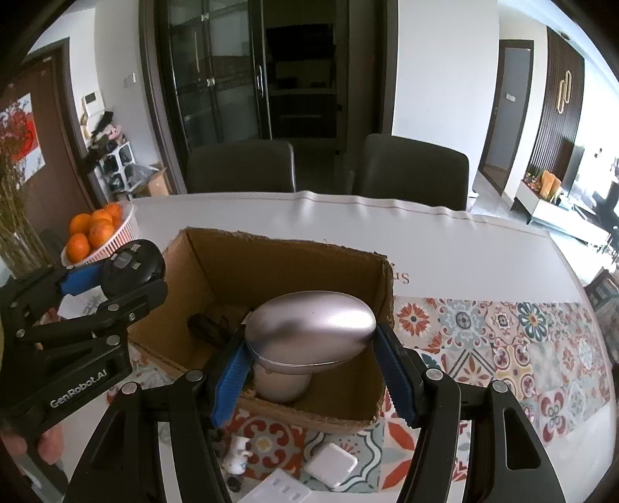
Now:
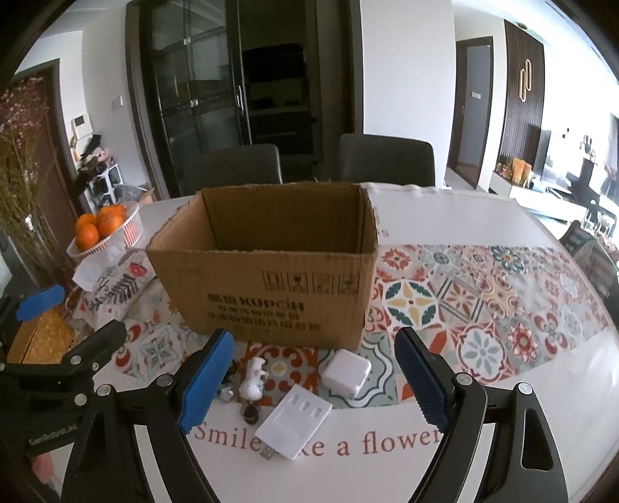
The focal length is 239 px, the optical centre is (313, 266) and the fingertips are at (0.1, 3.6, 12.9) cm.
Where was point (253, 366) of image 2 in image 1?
[237, 444]
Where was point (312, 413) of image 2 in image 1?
[291, 497]
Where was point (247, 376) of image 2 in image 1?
[231, 452]
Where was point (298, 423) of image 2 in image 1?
[277, 502]
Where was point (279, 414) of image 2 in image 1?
[259, 493]
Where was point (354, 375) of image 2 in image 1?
[337, 472]
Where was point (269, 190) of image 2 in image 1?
[267, 243]
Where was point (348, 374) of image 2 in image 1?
[331, 470]
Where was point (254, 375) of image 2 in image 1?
[237, 453]
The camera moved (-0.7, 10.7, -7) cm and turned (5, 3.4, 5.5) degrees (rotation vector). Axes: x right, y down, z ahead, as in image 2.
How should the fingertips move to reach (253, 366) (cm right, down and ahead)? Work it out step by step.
Same point in image 1: (237, 444)
Lens distortion: too large to triangulate
Depth by eye ≈ 24.3 cm
Right of the camera ≈ -6.6 cm
Down from the camera ≈ 11.1 cm
From the fingertips = (right, down, depth) - fingertips = (-6.6, 11.1, 24.3) - (0.1, 3.6, 12.9) = (-6.7, 7.5, 11.4) cm
Would the fingertips close on that exact spot? no
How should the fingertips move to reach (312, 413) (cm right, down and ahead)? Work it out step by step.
Same point in image 1: (291, 497)
Lens distortion: too large to triangulate
Depth by eye ≈ 20.8 cm
Right of the camera ≈ -0.1 cm
Down from the camera ≈ 14.8 cm
From the fingertips = (right, down, depth) - fingertips = (-0.1, 14.8, 20.8) - (0.1, 3.6, 12.9) = (-0.2, 11.2, 7.9) cm
Would the fingertips close on that exact spot? no
